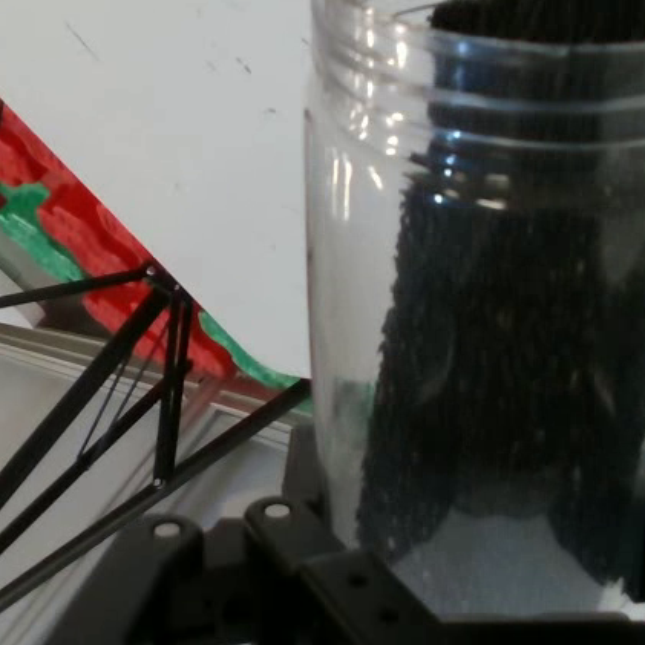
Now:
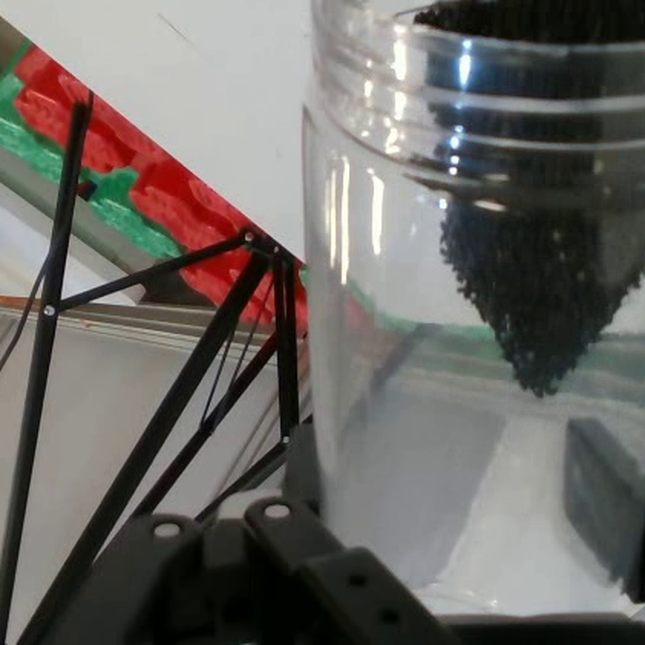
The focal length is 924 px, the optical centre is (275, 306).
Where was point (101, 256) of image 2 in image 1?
[3, 273]
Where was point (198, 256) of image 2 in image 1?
[98, 283]
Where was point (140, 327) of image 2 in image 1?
[38, 352]
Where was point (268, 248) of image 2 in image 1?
[169, 286]
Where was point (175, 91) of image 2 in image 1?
[80, 107]
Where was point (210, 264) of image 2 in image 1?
[111, 294]
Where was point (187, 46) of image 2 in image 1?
[94, 62]
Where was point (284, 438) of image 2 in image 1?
[155, 480]
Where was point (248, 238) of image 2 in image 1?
[150, 272]
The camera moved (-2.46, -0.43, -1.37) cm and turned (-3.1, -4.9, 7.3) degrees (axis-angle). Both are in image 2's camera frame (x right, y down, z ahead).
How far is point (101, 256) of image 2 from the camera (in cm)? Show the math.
Same point in image 1: (3, 273)
Lens distortion: small
Without the rotation = (3, 273) rotated by (3.1, 4.9, -7.3) degrees = (81, 253)
Parallax in x = 81 - 101 = -20 px
Pixels from centre = 81 - 275 = -194 px
Depth = (focal length * move right - pixels from centre * move ahead) / parallax = (924 * (-2.46) - (-194) * (-1.37)) / (-20) = (-2273.04 - 265.78) / (-20) = -2538.82 / (-20) = 126.9 cm
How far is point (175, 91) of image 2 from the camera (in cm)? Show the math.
Same point in image 1: (80, 107)
Lens distortion: small
Without the rotation = (80, 107) rotated by (3.1, 4.9, -7.3) degrees = (133, 79)
Parallax in x = 133 - 175 = -42 px
Pixels from centre = 133 - 275 = -142 px
Depth = (focal length * move right - pixels from centre * move ahead) / parallax = (924 * (-2.46) - (-142) * (-1.37)) / (-42) = (-2273.04 - 194.54) / (-42) = -2467.58 / (-42) = 58.8 cm
